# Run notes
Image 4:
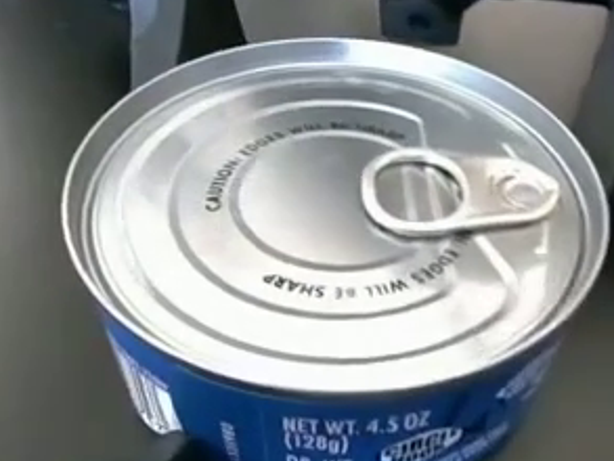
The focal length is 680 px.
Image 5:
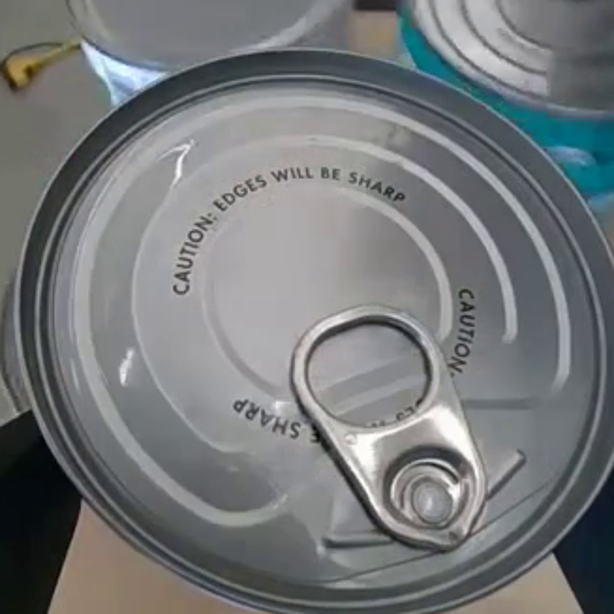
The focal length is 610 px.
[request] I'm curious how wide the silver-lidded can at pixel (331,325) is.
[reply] Approx. 83 mm
